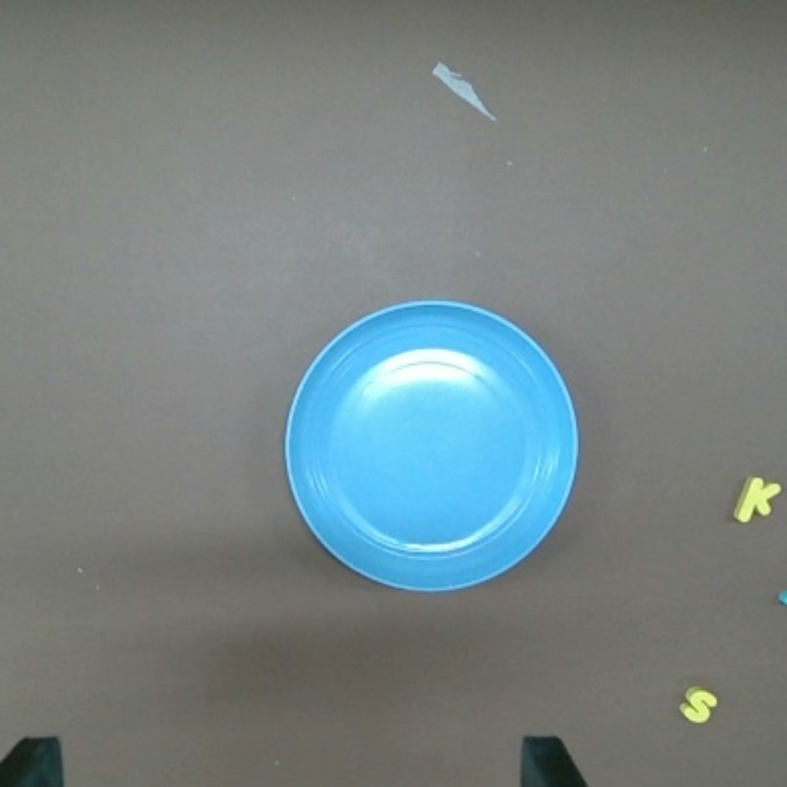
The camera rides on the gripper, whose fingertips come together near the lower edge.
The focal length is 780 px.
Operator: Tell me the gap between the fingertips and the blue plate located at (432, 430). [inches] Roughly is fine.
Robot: 16 in
